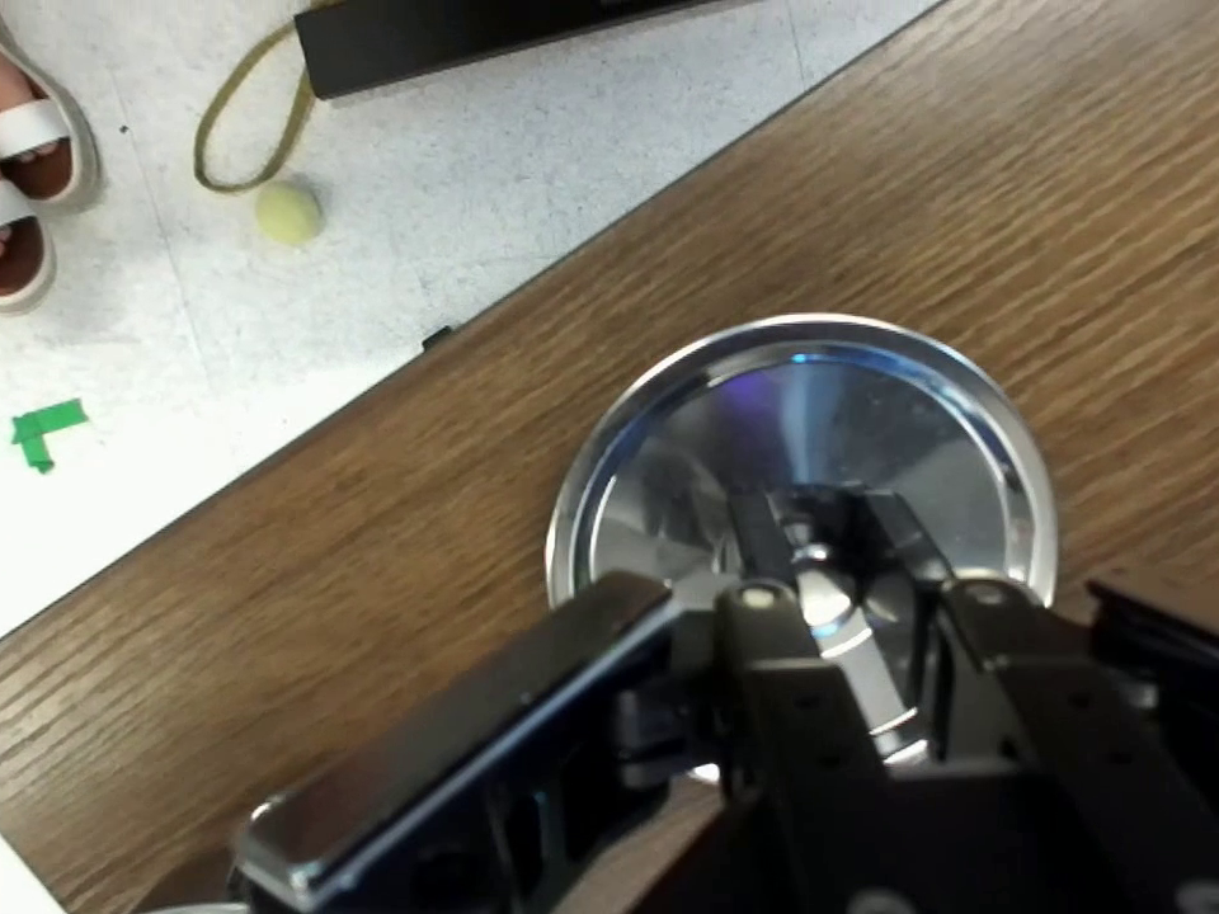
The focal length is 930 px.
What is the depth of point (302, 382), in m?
0.87
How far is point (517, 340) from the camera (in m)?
0.18
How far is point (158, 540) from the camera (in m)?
0.19
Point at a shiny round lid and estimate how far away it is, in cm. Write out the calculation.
Location: (809, 397)
Edges: (575, 460), (1041, 459)
Span in pixels = √((1041 - 575)² + (460 - 459)²) = 466 px
Actual span ≈ 8.8 cm
Depth = focal length · actual span / span in pixels = 930 · 8.8 / 466 = 17.6 cm
